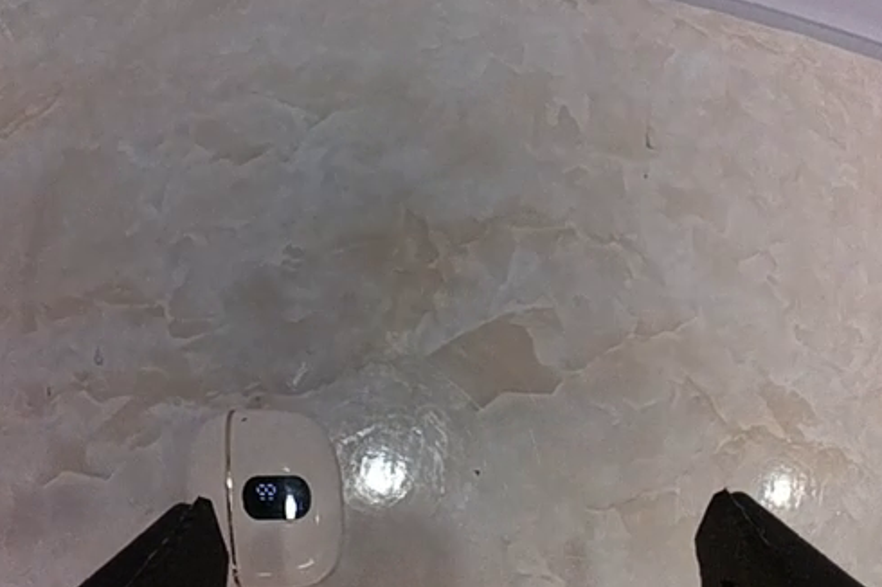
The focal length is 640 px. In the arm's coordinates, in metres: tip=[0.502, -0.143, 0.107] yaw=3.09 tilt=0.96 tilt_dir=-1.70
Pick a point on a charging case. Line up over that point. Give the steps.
Charging case: at (263, 465)
Where the gripper would land: (425, 541)
Offset right in the picture ≈ -0.046 m
Offset up in the picture ≈ 0.020 m
Picture right, in the arm's axes = (cos(yaw), sin(yaw)) = (cos(3.09), sin(3.09)) = (-0.999, 0.052)
Picture up, in the arm's axes = (-sin(yaw), cos(yaw)) = (-0.052, -0.999)
Move = offset right · picture right + offset up · picture up = -0.046 · (-0.999, 0.052) + 0.020 · (-0.052, -0.999) = (0.045, -0.022) m
Goal = tip + move = (0.502, -0.143) + (0.045, -0.022) = (0.547, -0.165) m
Length of the move = √(0.045² + (-0.022)²) = 0.050 m
Lined up before moving (within 0.02 m)? 0.050 ≥ 0.02, so no
